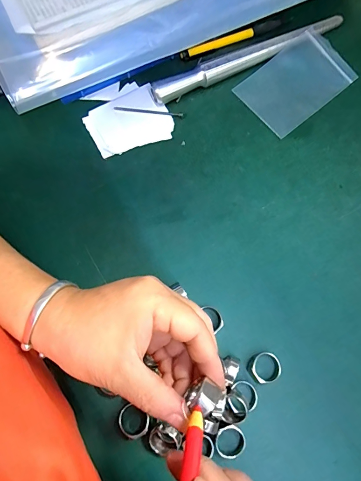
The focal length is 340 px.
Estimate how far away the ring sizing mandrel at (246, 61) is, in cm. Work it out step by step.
Edges: (154, 95), (343, 19)
True size ≈ 22.5 cm
Size in pixels = √((343 − 154)² + (95 − 19)²) = 204 px
Depth = focal length × true size ÷ size in pixels = 340 × 22.5 ÷ 204 = 37.5 cm
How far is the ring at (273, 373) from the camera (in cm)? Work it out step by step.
Edges: (247, 368), (281, 368)
True size ≈ 3.1 cm
Size in pixels = 281 − 247 = 34 px
Depth = focal length × true size ÷ size in pixels = 340 × 3.1 ÷ 34 = 31.0 cm
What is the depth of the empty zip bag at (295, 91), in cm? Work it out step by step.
Edges: (255, 115), (336, 51)
True size ≈ 11.4 cm
Size in pixels = √((336 − 255)² + (115 − 51)²) = 103 px
Depth = focal length × true size ÷ size in pixels = 340 × 11.4 ÷ 103 = 37.6 cm
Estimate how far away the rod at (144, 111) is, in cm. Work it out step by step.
Edges: (113, 109), (184, 115)
True size ≈ 7.8 cm
Size in pixels = √((184 − 113)² + (115 − 109)²) = 71 px
Depth = focal length × true size ÷ size in pixels = 340 × 7.8 ÷ 71 = 37.4 cm
